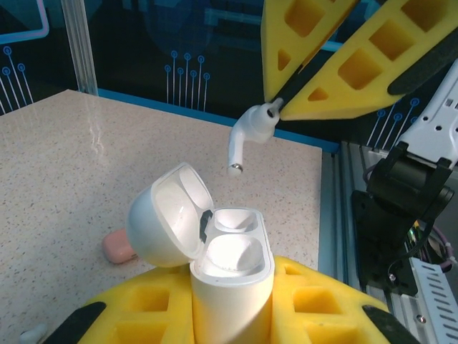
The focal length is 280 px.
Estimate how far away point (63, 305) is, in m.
0.296
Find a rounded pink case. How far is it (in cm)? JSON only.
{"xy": [118, 247], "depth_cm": 33.9}
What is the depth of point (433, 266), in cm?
39.3
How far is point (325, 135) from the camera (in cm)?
69.5
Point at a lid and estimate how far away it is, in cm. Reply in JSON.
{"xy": [168, 222], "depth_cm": 6.3}
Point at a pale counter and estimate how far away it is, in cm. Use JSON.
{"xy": [71, 165], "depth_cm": 49.5}
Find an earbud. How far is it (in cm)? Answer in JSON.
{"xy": [247, 132], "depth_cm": 10.8}
